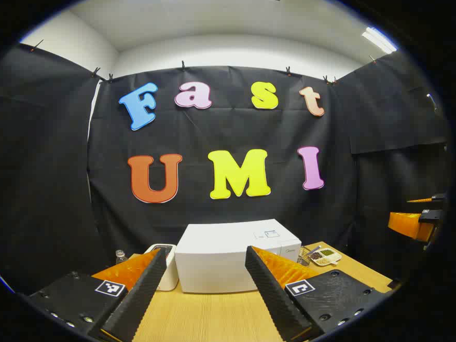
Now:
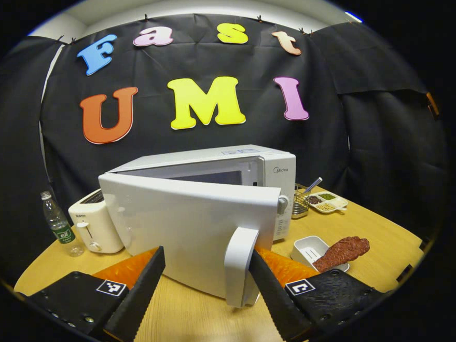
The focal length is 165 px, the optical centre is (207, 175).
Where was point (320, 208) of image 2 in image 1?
[318, 263]
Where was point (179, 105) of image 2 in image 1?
[217, 177]
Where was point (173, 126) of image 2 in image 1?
[212, 196]
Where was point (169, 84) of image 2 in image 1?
[209, 156]
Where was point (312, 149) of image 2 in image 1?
[322, 212]
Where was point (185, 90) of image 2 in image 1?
[223, 162]
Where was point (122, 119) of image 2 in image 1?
[169, 184]
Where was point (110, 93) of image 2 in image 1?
[157, 156]
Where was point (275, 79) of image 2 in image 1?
[298, 150]
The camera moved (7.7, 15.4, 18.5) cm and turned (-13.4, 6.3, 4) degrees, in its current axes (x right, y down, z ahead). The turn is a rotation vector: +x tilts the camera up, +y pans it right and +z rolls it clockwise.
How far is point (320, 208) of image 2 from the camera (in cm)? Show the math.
Same point in image 1: (318, 263)
Lens distortion: too large to triangulate
Depth by eye ≈ 45.1 cm
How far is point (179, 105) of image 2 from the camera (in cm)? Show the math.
Same point in image 1: (217, 177)
Lens distortion: too large to triangulate
Depth by eye ≈ 66.1 cm
